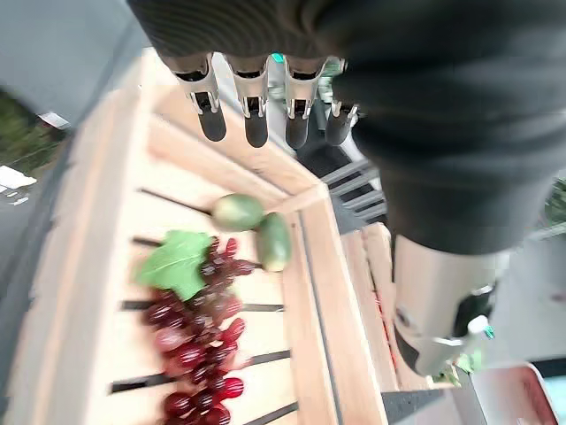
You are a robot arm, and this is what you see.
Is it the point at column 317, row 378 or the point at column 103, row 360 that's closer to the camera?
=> The point at column 103, row 360.
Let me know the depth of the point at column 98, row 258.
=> 5.6 inches.
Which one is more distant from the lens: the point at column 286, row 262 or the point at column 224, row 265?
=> The point at column 286, row 262.
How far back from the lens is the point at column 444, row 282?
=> 2.9 inches.
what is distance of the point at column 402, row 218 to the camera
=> 2.8 inches.
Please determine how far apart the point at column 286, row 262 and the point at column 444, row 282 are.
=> 12.6 inches.
